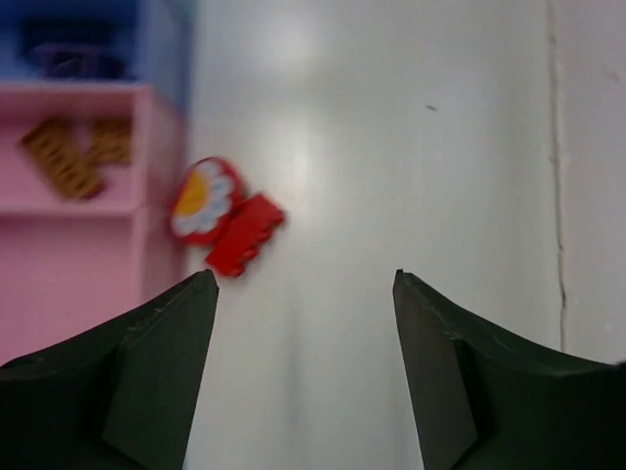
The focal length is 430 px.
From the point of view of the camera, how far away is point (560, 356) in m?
0.08

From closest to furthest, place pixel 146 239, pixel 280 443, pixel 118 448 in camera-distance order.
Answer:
pixel 118 448 → pixel 146 239 → pixel 280 443

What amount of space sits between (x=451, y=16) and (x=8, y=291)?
0.40 metres

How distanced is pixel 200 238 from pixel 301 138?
0.346 feet

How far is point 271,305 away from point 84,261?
14.6 cm

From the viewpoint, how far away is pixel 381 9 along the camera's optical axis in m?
0.33

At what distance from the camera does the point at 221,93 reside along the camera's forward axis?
1.078 feet

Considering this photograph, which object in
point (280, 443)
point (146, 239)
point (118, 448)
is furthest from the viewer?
point (280, 443)

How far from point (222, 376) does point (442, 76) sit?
0.28 meters

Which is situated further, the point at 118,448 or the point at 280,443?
the point at 280,443

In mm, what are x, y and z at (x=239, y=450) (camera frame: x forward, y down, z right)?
(319, 160, -55)

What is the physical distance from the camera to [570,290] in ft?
1.01

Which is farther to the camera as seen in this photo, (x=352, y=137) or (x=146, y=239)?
(x=352, y=137)

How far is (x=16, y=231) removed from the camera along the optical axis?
329 mm

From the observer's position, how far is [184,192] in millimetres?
296

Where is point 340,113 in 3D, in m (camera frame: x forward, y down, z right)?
(0.323, -0.092, 0.021)

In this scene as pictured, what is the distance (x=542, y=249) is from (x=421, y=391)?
246 mm

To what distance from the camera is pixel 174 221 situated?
0.30 metres

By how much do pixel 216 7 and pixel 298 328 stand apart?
25.5 cm

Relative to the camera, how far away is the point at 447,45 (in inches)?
12.65

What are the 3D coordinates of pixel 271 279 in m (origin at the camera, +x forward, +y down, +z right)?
(0.322, 0.033, -0.030)

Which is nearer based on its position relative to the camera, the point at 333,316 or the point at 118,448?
the point at 118,448

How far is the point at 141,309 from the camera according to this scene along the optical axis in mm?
109
